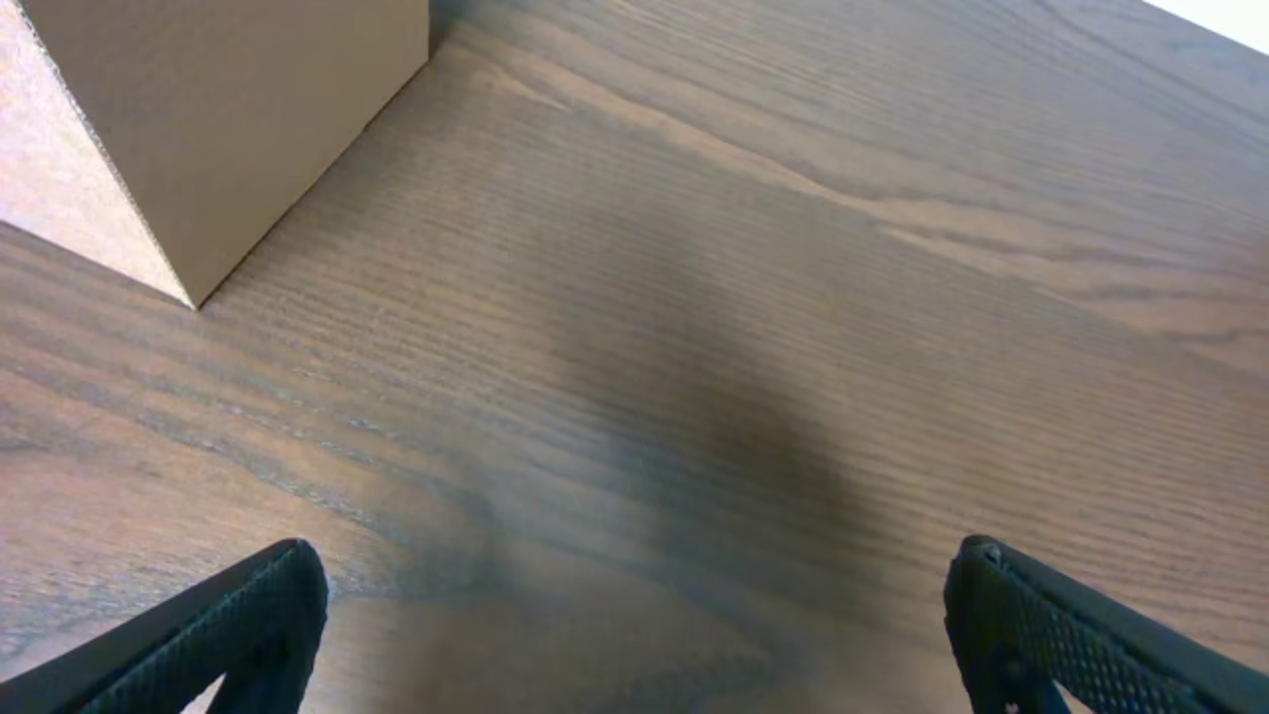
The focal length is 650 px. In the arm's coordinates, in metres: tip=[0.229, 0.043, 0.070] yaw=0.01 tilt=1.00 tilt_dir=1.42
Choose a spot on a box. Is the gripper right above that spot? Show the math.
Box: at (187, 106)
Going straight down, the gripper lands at: (548, 656)
Offset right in the picture: about -0.103 m
Offset up in the picture: about 0.109 m
Picture right, in the arm's axes = (cos(yaw), sin(yaw)) = (cos(0.01), sin(0.01)) = (1.000, 0.010)
Picture up, in the arm's axes = (-sin(yaw), cos(yaw)) = (-0.010, 1.000)
Move = offset right * picture right + offset up * picture up = -0.103 * (1.000, 0.010) + 0.109 * (-0.010, 1.000) = (-0.104, 0.108) m
Goal = tip + move = (0.229, 0.043) + (-0.104, 0.108) = (0.125, 0.151) m
Length of the move = sqrt((-0.104)^2 + 0.108^2) = 0.150 m
Lined up (within 0.02 m)? 0.150 >= 0.02, so no
